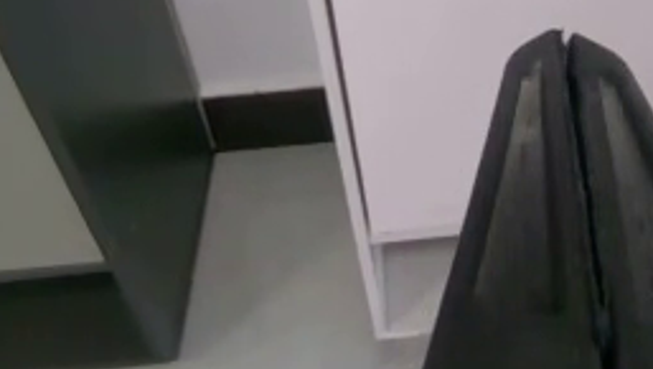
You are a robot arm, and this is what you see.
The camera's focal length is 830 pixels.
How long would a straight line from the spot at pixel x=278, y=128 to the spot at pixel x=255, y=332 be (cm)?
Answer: 23.6 cm.
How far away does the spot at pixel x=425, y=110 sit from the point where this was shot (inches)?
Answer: 21.6 in.
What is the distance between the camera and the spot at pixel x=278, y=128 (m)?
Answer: 0.917 m.
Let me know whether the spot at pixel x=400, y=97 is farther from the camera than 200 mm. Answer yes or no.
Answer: Yes.
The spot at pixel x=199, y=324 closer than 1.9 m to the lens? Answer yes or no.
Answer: Yes.
